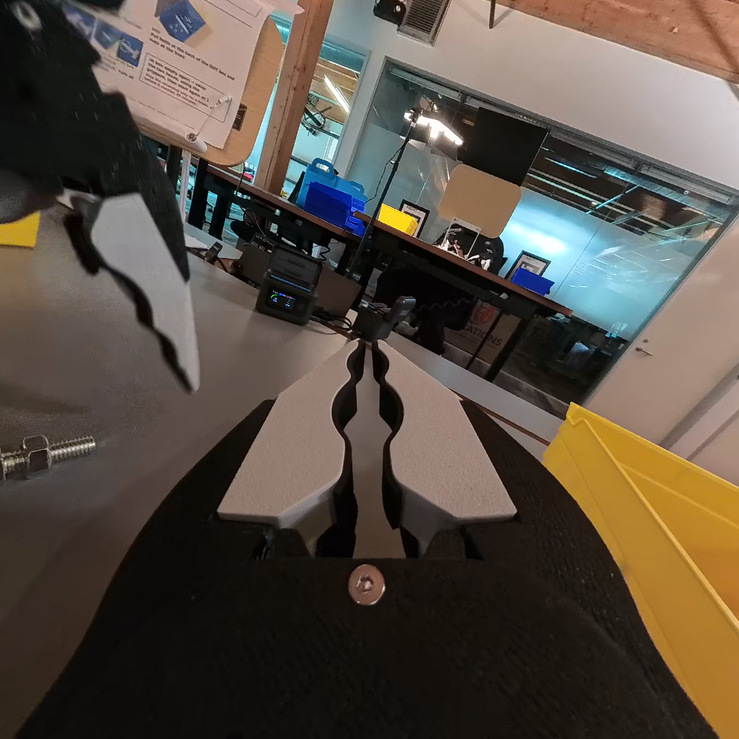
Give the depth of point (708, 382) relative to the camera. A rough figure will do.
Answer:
about 3.2 m
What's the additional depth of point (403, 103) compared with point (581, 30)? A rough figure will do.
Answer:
about 0.7 m
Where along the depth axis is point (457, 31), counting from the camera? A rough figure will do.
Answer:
about 3.0 m
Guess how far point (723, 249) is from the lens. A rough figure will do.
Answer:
about 2.9 m
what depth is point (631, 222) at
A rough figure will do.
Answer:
about 3.1 m
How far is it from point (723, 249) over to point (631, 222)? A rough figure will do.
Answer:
about 0.8 m
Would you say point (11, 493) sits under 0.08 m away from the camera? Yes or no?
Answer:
no
